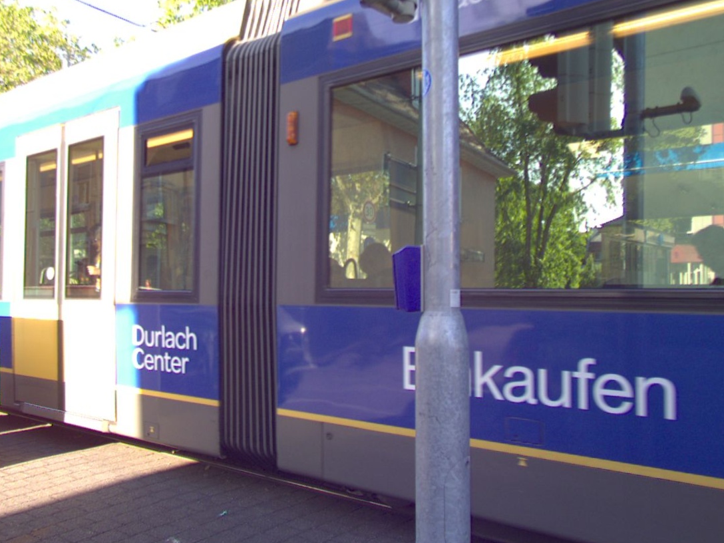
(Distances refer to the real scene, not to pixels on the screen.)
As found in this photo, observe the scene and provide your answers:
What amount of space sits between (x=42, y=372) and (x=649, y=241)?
4.62 meters

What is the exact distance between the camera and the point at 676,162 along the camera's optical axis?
111 inches

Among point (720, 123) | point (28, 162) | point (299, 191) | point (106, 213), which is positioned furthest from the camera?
point (28, 162)

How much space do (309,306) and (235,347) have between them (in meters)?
0.62

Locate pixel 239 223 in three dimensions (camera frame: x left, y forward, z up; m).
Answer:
(0.76, 4.04, 0.29)

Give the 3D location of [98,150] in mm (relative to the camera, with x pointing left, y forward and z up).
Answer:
(2057, 4936, 916)

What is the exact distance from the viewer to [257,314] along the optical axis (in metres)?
3.96

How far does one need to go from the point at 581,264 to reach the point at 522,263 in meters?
0.78

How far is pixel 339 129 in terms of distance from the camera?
6380 mm

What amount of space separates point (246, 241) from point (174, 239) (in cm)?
69

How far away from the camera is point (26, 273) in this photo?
17.7ft

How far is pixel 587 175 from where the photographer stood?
288 centimetres

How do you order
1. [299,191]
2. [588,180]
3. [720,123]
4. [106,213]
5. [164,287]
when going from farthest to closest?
[106,213], [164,287], [299,191], [588,180], [720,123]

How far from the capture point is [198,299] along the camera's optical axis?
4.31 metres

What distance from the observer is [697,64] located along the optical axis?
9.01 ft

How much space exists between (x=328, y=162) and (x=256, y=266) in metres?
2.70

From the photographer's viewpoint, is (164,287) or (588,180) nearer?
(588,180)

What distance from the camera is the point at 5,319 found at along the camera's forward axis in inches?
221

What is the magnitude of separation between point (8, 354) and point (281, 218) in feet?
10.7

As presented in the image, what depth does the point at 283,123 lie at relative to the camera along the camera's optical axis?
13.3ft

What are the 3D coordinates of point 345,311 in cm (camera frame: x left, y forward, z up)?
(10, 360, -21)

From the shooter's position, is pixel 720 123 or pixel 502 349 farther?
pixel 502 349

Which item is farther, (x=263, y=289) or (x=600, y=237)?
(x=263, y=289)
